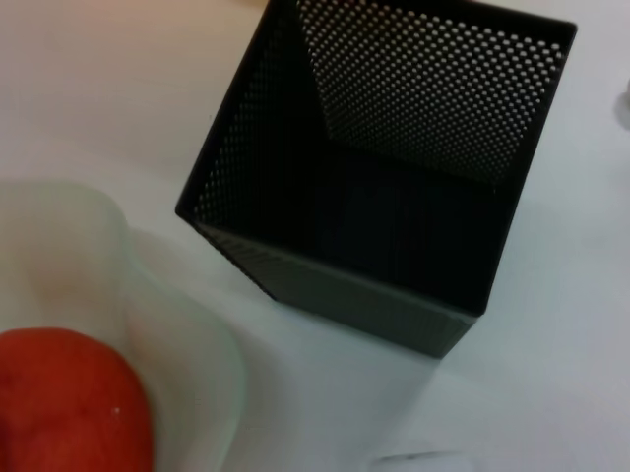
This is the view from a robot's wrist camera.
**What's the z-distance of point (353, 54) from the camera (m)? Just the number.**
0.201

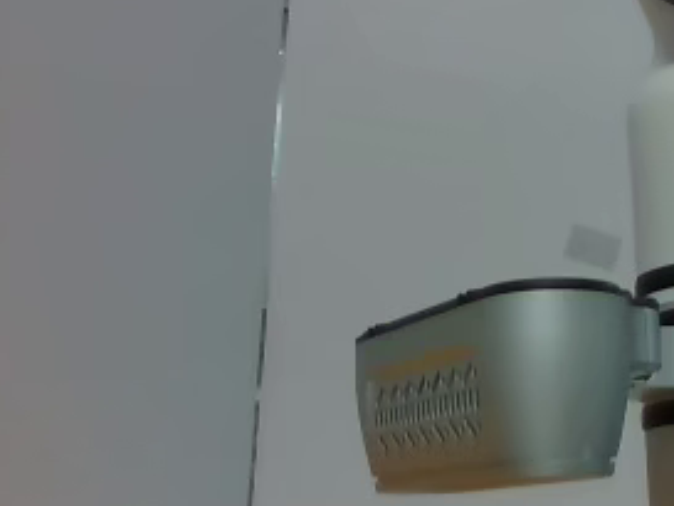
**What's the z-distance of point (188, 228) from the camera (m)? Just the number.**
0.829

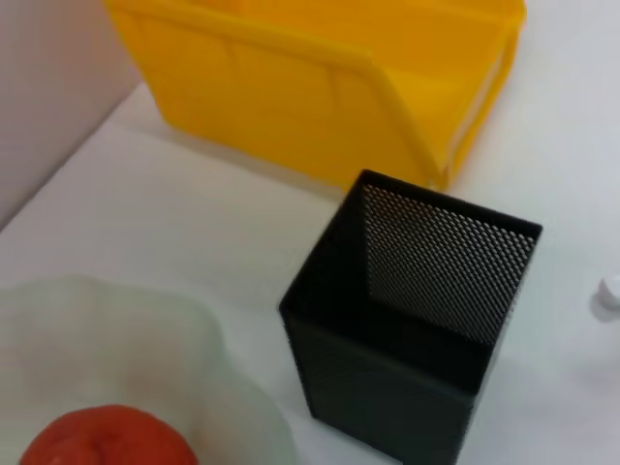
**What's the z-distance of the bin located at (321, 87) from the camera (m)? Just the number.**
0.291

